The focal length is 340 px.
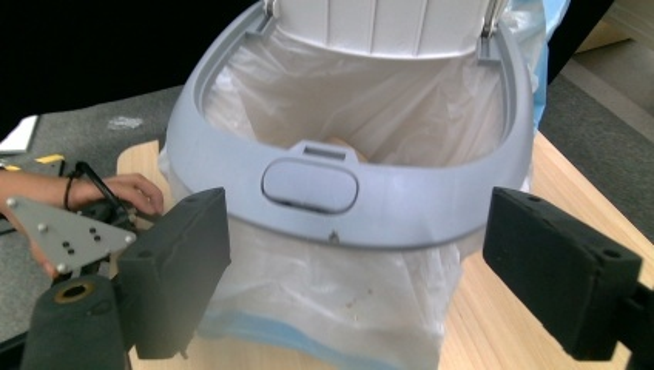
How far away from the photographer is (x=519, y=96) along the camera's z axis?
171 mm

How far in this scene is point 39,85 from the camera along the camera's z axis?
1.18m

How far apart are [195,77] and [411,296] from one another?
164 millimetres

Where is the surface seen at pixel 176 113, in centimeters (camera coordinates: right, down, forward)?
(-8.0, -3.8, 17.9)

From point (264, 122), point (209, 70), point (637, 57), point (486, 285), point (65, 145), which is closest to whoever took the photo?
point (209, 70)

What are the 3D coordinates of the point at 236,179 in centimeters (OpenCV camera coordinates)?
(-3.9, -0.2, 14.7)

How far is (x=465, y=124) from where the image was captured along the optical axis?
258mm

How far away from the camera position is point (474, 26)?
21.4cm

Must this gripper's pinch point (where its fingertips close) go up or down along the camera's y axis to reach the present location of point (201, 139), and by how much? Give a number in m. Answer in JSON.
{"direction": "up", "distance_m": 0.028}

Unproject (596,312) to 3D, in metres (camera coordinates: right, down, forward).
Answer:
(0.051, 0.024, 0.063)

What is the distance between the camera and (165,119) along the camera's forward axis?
1.52m

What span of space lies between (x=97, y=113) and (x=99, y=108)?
0.103ft

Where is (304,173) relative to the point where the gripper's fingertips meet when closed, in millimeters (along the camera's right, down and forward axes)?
(-18, -11, 31)

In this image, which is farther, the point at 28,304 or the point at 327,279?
the point at 28,304

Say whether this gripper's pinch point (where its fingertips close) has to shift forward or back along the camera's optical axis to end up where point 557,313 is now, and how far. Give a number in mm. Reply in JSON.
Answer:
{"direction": "back", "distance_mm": 42}

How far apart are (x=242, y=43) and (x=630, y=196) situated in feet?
4.65

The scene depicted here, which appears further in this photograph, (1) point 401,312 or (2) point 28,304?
(2) point 28,304

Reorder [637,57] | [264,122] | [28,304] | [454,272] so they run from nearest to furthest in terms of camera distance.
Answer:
[454,272], [264,122], [28,304], [637,57]

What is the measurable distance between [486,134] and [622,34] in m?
2.01

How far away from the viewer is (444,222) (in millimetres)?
133

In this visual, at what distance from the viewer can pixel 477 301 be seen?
0.35 meters

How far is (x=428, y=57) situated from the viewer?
0.23 meters

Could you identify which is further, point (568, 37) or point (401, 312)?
point (568, 37)

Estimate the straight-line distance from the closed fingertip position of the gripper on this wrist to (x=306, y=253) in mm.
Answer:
49

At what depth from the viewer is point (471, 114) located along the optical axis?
0.808 feet

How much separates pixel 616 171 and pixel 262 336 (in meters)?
1.48

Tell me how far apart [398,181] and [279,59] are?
0.527 feet
